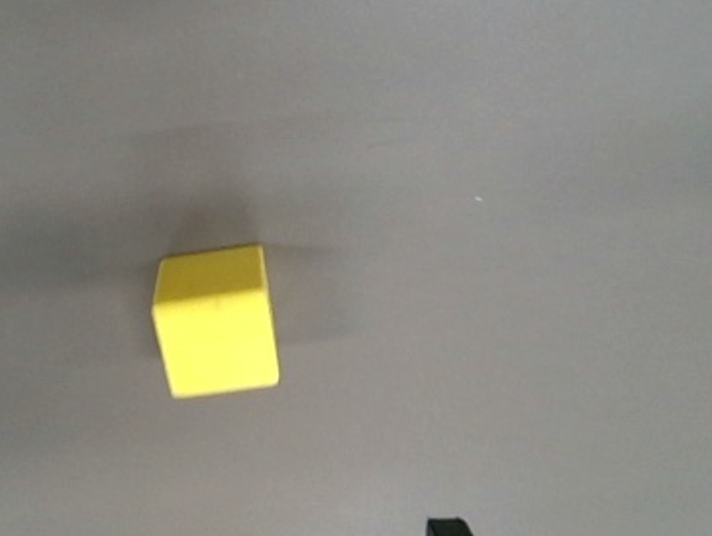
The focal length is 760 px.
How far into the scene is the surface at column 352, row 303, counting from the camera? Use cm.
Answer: 38 cm
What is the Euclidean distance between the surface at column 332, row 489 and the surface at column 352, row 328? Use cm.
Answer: 11 cm
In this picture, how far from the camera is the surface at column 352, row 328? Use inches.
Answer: 15 in
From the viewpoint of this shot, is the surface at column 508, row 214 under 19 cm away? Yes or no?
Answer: no
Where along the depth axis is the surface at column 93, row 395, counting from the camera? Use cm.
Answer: 39 cm
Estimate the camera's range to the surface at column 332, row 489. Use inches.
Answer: 17 in
